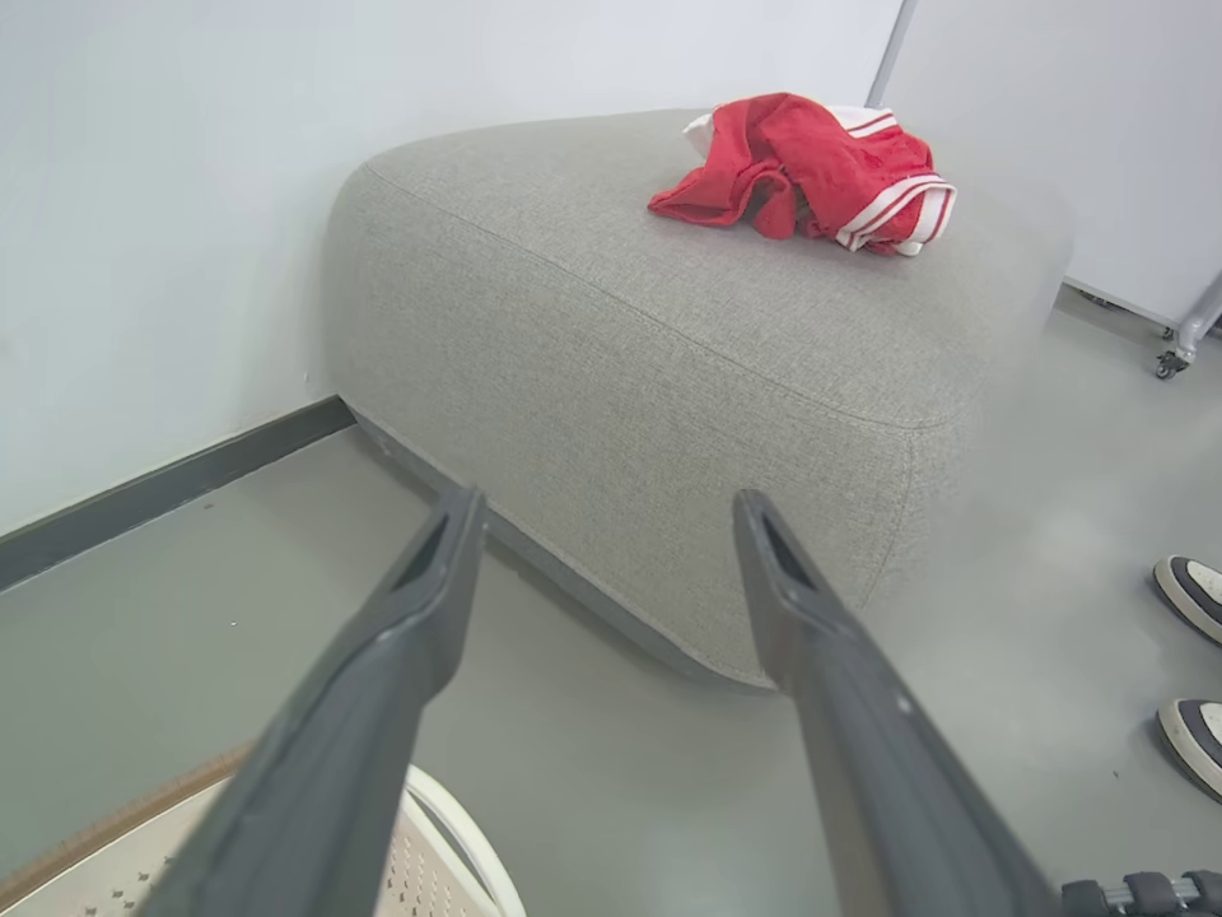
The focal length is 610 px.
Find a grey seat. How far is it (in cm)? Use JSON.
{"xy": [676, 330], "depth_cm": 37.7}
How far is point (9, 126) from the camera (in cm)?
35.0
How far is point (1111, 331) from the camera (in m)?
1.513
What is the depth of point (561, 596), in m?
0.596
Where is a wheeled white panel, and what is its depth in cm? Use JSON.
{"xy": [1185, 343], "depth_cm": 133.8}
